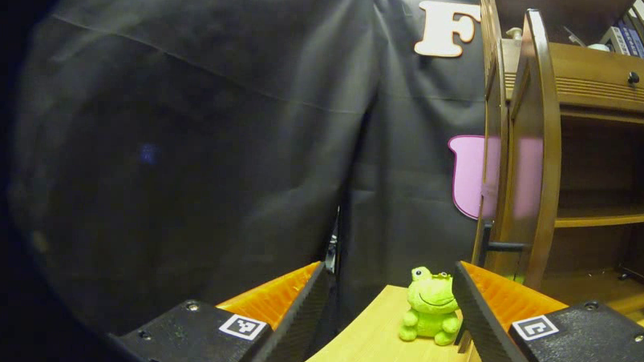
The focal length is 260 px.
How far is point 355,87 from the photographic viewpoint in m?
0.614

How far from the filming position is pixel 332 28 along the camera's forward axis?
54.8 cm

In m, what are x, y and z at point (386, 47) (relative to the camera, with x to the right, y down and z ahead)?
(0.195, -0.512, 0.739)

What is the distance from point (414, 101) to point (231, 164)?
59.1 centimetres

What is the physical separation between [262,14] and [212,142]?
10.98 inches

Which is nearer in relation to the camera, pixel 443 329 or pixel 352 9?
pixel 443 329

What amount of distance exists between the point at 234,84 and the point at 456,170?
62.3 centimetres

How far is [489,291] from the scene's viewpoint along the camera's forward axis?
0.092 metres

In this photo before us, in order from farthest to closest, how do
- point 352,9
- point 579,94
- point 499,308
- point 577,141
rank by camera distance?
1. point 352,9
2. point 577,141
3. point 579,94
4. point 499,308

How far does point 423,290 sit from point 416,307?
0.049 meters

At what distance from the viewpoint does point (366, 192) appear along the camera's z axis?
2.319ft

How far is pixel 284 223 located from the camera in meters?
0.497

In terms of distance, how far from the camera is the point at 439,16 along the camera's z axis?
2.162 ft

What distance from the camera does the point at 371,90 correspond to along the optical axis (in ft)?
2.141

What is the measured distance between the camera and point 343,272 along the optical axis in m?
0.726

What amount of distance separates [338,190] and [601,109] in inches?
22.18

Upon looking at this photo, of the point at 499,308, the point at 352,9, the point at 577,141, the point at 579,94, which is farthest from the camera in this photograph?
the point at 352,9

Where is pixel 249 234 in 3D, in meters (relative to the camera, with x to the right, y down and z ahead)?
(-0.135, 0.109, 0.443)

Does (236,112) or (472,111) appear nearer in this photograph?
(236,112)

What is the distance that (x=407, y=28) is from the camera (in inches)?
28.15

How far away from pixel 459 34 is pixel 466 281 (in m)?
0.895

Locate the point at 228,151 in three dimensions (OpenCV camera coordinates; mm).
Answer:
(-155, -48, 398)
